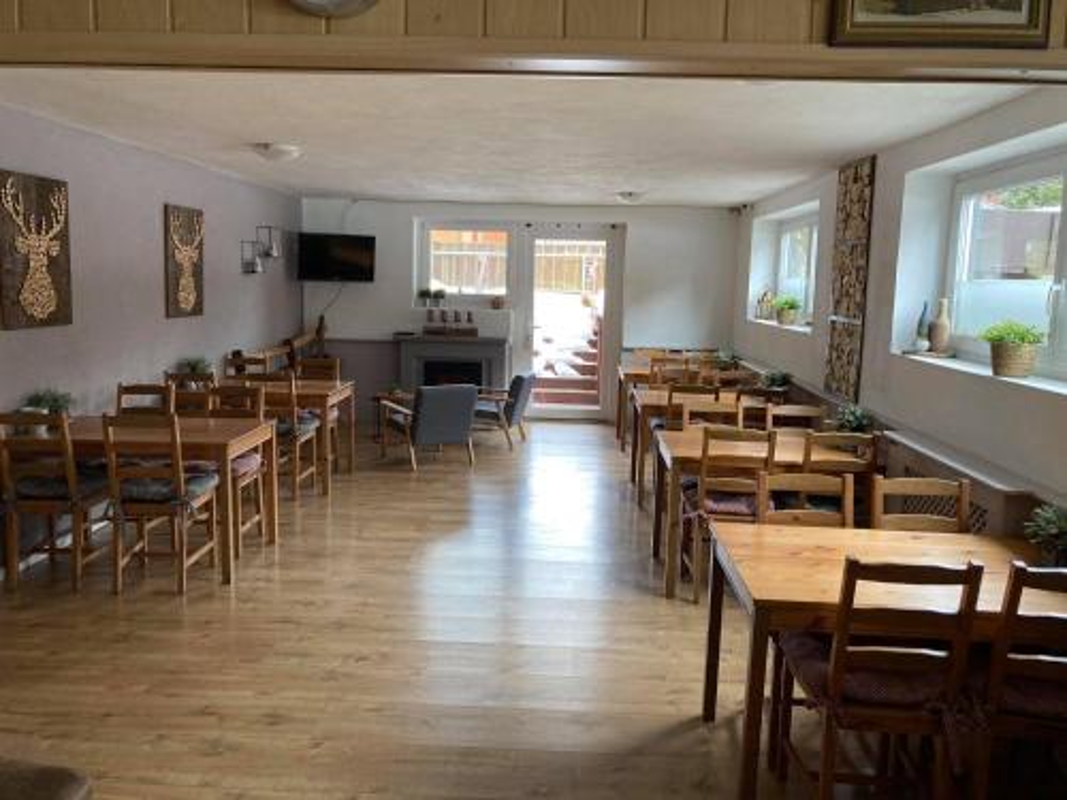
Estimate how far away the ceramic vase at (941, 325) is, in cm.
452.3
